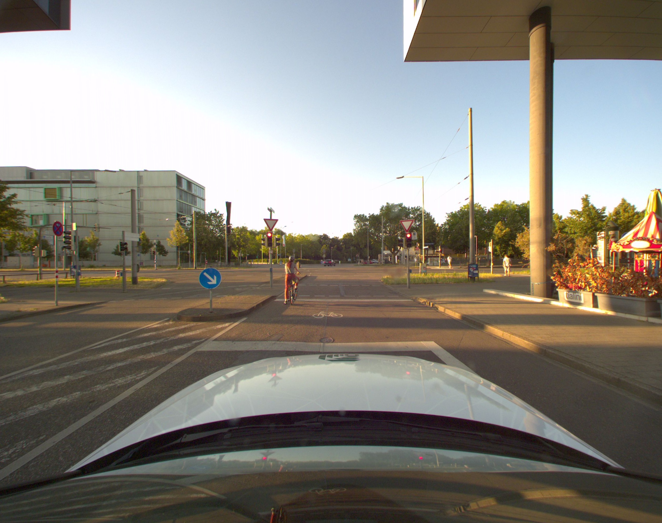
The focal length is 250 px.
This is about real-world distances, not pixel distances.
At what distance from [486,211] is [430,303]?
71059 mm

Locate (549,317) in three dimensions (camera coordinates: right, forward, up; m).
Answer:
(5.23, 6.06, -1.38)

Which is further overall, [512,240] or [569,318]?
[512,240]

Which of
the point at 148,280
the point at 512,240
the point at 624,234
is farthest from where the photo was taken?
the point at 148,280

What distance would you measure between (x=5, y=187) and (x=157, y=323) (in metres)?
31.5

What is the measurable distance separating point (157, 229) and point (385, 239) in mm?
62377

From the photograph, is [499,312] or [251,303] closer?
[499,312]

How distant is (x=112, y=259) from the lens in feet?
225

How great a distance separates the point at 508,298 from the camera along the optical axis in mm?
9179

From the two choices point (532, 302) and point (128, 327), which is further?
point (532, 302)

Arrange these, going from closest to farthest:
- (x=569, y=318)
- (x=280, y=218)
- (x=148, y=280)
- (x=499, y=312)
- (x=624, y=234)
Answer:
1. (x=569, y=318)
2. (x=499, y=312)
3. (x=624, y=234)
4. (x=280, y=218)
5. (x=148, y=280)

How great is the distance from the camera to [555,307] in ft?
23.6

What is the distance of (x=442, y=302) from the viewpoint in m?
8.52

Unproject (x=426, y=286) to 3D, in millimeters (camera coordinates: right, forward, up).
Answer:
(5422, 14859, -1546)

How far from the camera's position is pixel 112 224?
225 feet

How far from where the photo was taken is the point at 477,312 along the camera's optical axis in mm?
6870

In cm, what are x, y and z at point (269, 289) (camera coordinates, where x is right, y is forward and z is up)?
(-364, 1370, -159)

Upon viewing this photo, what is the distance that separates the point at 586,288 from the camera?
692 cm

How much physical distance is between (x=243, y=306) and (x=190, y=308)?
1535 millimetres

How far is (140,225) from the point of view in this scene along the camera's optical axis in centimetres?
6861

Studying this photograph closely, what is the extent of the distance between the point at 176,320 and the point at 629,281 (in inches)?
445

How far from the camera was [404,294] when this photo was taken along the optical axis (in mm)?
11863

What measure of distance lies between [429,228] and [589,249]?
169 ft
